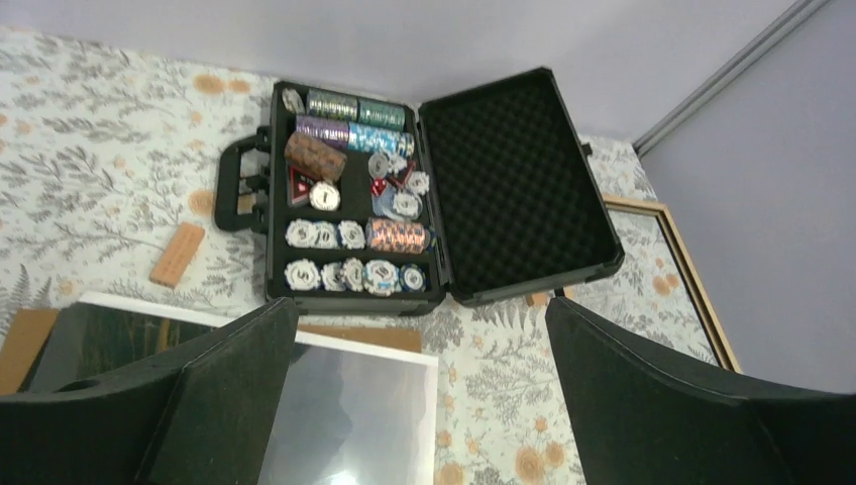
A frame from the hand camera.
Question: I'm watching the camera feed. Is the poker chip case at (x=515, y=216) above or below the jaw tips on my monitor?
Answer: above

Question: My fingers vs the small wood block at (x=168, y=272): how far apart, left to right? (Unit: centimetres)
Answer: left 27.6 cm

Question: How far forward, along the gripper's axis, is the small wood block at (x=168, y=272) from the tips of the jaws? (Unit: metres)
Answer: 0.192 m

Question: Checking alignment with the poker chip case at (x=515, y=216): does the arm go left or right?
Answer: right

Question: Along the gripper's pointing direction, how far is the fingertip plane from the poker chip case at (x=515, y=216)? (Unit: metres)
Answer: 0.313 m

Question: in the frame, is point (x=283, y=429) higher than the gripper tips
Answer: no

